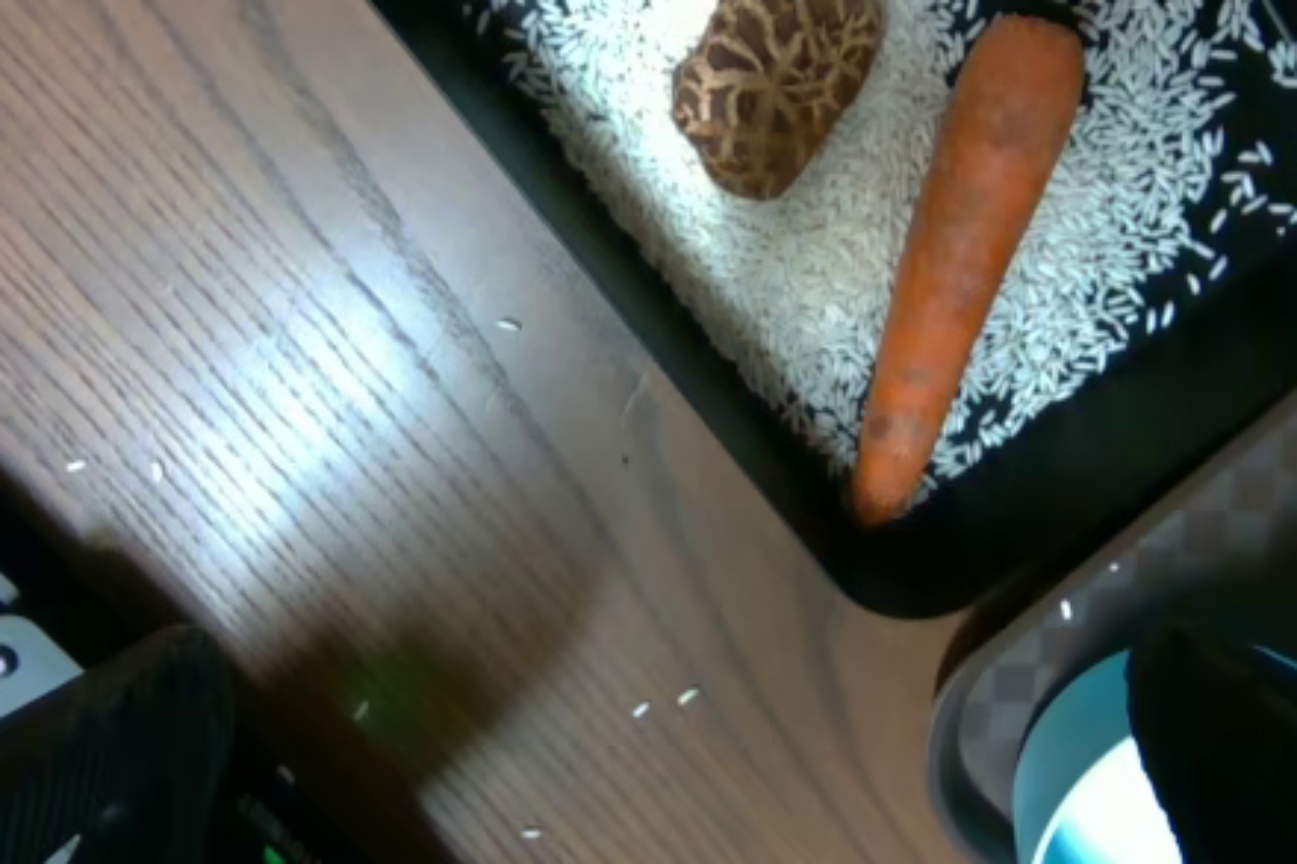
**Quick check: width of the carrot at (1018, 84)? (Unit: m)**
0.025

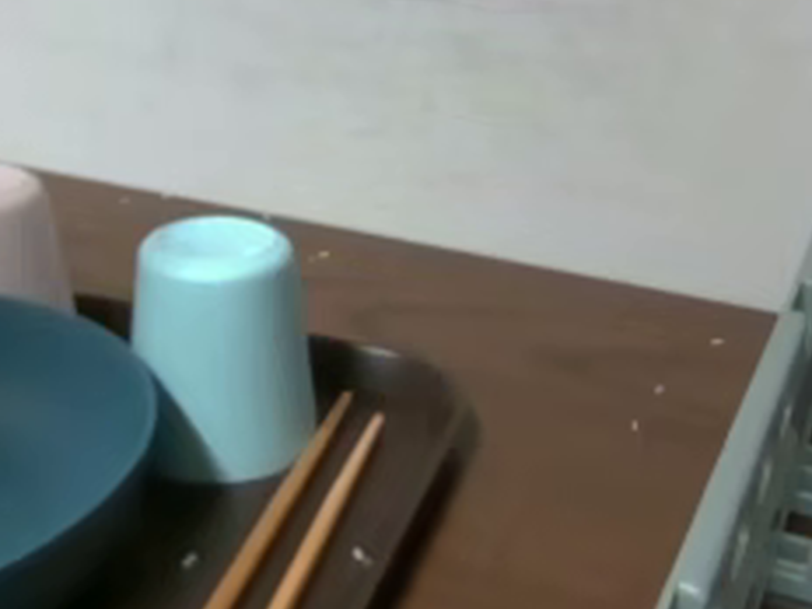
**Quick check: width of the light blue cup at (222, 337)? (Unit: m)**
0.060

